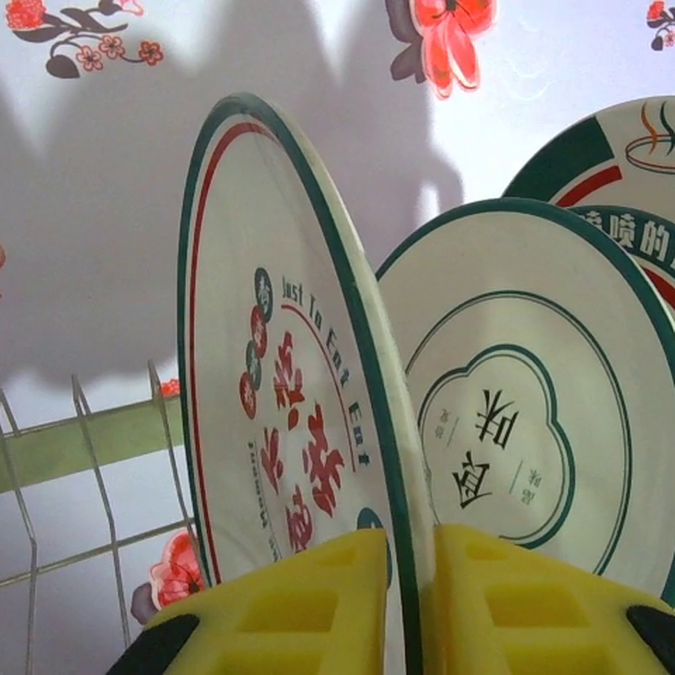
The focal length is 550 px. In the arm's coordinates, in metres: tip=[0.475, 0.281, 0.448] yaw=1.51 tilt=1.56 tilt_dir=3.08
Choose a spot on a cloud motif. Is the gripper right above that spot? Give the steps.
Cloud motif: at (537, 408)
Where the gripper would land: (410, 553)
Offset right in the image ≈ 0.044 m
Offset up in the image ≈ 0.088 m
Image right, in the arm's axes = (cos(yaw), sin(yaw)) = (cos(1.51), sin(1.51)) = (0.061, 0.998)
Image up, in the arm's axes = (-sin(yaw), cos(yaw)) = (-0.998, 0.061)
Move = offset right × image right + offset up × image up = 0.044 × (0.061, 0.998) + 0.088 × (-0.998, 0.061) = (-0.085, 0.049) m
Target = tip + move = (0.475, 0.281) + (-0.085, 0.049) = (0.390, 0.330) m
Length of the move = √((-0.085)² + 0.049²) = 0.098 m
Lined up (within 0.02 m)? 0.098 ≥ 0.02, so no
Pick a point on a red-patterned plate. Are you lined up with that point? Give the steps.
Red-patterned plate: at (270, 394)
Where the gripper would land: (410, 553)
Offset right in the image ≈ -0.041 m
Offset up in the image ≈ 0.073 m
Image right, in the arm's axes = (cos(yaw), sin(yaw)) = (cos(1.51), sin(1.51)) = (0.061, 0.998)
Image up, in the arm's axes = (-sin(yaw), cos(yaw)) = (-0.998, 0.061)
Move = offset right × image right + offset up × image up = -0.041 × (0.061, 0.998) + 0.073 × (-0.998, 0.061) = (-0.075, -0.036) m
Target = tip + move = (0.475, 0.281) + (-0.075, -0.036) = (0.400, 0.245) m
Length of the move = √((-0.075)² + (-0.036)²) = 0.083 m
Lined up (within 0.02 m)? 0.083 ≥ 0.02, so no
